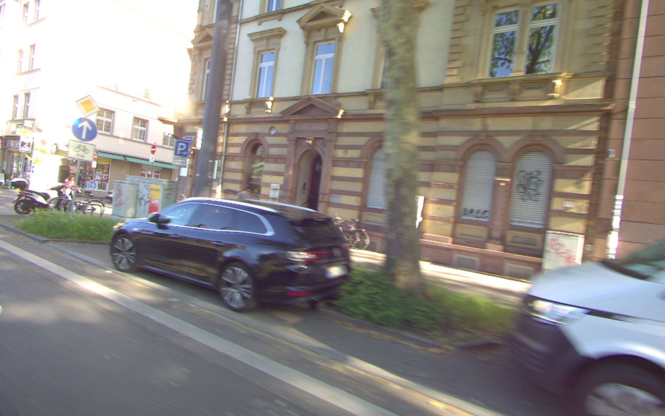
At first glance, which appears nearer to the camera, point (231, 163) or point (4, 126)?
point (231, 163)

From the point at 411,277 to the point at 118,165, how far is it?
102 feet

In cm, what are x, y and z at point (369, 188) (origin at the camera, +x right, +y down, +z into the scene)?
(142, -68, 1343)

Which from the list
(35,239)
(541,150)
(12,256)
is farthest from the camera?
(541,150)

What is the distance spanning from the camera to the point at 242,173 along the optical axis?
55.3 ft

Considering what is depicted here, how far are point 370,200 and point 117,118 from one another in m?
25.6

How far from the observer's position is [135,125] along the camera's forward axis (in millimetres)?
31057

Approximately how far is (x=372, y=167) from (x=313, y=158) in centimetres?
335

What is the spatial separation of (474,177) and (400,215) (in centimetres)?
711

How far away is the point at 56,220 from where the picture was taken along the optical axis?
9018 millimetres

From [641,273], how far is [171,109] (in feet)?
69.5

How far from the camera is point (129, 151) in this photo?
99.1 feet

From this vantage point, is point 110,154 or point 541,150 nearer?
point 541,150

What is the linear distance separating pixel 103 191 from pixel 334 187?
78.6 ft

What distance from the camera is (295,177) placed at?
49.5 feet

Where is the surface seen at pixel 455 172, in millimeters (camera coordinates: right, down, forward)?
(3893, -1076, 11293)

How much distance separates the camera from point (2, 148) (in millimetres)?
28094

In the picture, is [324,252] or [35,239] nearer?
[324,252]

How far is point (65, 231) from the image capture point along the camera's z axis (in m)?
8.67

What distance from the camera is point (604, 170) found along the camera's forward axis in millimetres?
9316

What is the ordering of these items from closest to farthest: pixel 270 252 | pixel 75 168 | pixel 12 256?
pixel 270 252, pixel 12 256, pixel 75 168

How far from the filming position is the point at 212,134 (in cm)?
929

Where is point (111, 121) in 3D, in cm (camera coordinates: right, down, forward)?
(-1776, -667, 2914)
